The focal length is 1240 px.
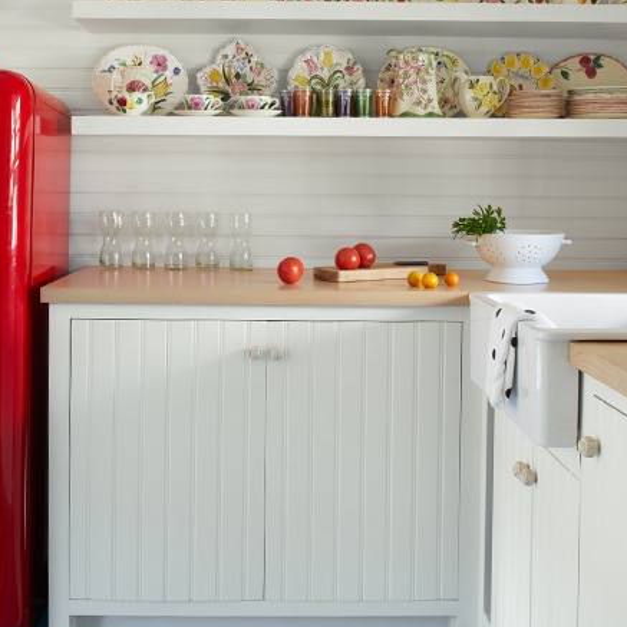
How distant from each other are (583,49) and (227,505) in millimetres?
1761

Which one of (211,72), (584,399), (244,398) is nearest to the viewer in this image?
(584,399)

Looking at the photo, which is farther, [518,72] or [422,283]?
[518,72]

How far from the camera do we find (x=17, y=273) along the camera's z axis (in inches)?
118

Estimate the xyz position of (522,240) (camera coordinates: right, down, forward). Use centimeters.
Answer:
(55, -19, 328)

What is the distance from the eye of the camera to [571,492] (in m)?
2.16

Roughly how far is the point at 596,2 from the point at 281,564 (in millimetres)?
1866

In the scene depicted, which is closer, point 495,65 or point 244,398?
point 244,398

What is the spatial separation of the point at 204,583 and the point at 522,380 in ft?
3.94

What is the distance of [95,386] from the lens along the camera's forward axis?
3070mm

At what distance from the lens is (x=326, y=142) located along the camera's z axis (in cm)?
374

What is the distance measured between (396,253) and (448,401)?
30.5 inches

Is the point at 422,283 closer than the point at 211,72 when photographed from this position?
Yes

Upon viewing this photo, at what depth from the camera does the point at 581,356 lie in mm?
2058

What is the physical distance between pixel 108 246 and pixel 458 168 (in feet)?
3.52

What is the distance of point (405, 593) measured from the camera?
3138 millimetres

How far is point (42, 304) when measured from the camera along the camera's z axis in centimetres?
327

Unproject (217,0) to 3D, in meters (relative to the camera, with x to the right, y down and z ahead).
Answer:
(-0.27, -0.87, 3.49)

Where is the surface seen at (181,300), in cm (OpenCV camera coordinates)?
(-33, -3, 304)

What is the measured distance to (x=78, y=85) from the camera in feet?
12.2

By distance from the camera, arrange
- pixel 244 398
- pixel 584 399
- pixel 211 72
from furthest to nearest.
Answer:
pixel 211 72 > pixel 244 398 > pixel 584 399

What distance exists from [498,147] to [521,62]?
0.84ft

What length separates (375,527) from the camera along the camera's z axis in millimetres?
3123
